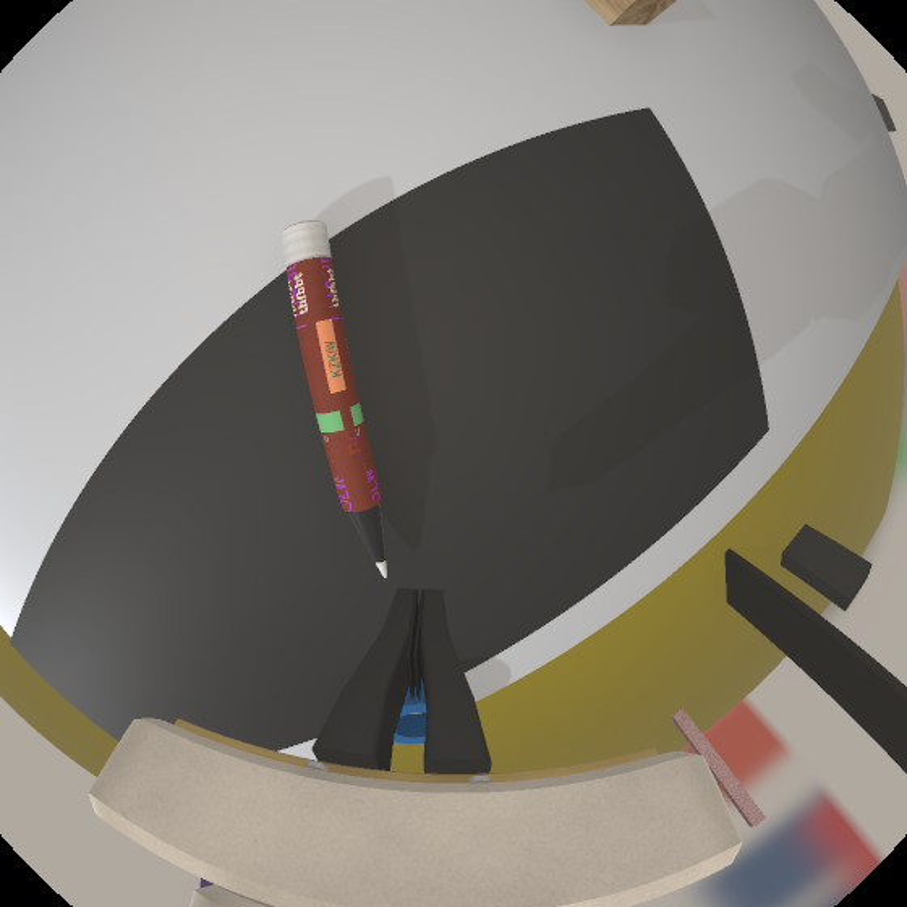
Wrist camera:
point [575, 554] forward distance from tips along the tool axis: 5 cm
TCP lateral offset to the marker at [332, 379]: left by 3 cm
fingertip distance (point [723, 366]): 20 cm
the marker at [332, 379] vertical misalignment, end effector frame: up by 8 cm
point [229, 269] fingertip range: 15 cm
point [575, 554] horizontal side vs hand: right
